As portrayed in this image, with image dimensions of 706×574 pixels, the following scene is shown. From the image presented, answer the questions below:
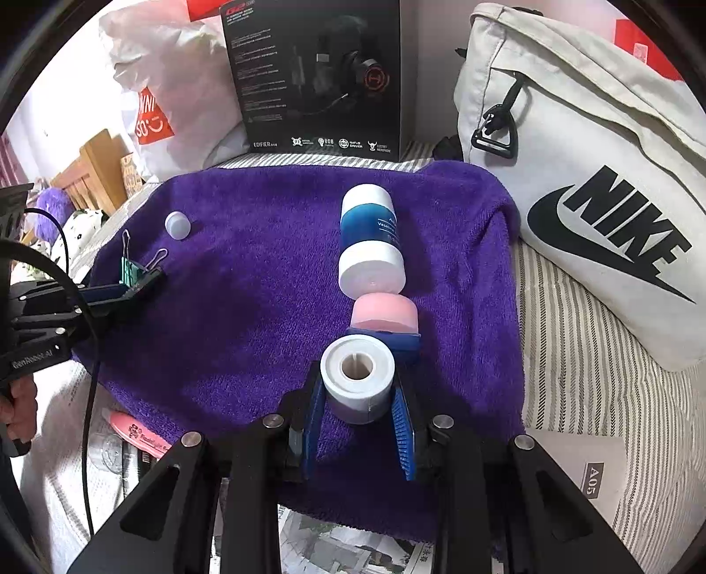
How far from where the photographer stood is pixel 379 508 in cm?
9.0

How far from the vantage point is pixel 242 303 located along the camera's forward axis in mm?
162

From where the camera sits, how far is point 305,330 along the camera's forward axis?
148 millimetres

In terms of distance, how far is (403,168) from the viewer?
269 millimetres

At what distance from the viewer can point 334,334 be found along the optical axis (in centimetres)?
14.6

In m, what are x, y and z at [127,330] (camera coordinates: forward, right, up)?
(0.153, -0.179, -0.023)

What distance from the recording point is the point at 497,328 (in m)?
0.114

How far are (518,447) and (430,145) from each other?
355mm

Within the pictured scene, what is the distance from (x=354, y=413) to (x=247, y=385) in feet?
0.205

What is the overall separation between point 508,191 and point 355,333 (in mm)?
147

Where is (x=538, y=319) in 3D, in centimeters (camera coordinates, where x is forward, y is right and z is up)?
(14.9, 11.7, -1.3)

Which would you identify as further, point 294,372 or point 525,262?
point 525,262

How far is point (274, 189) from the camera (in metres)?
0.213

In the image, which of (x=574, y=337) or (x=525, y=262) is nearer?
(x=574, y=337)

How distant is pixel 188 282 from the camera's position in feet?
0.579

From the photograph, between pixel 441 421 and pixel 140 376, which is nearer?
pixel 441 421

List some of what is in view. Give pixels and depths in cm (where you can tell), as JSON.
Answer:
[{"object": "grey Nike bag", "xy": [587, 176]}, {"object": "paper card", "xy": [582, 468]}, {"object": "white tape roll", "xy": [357, 375]}, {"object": "pink-capped jar", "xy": [384, 313], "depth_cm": 13.0}]

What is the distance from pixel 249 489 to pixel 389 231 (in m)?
0.135
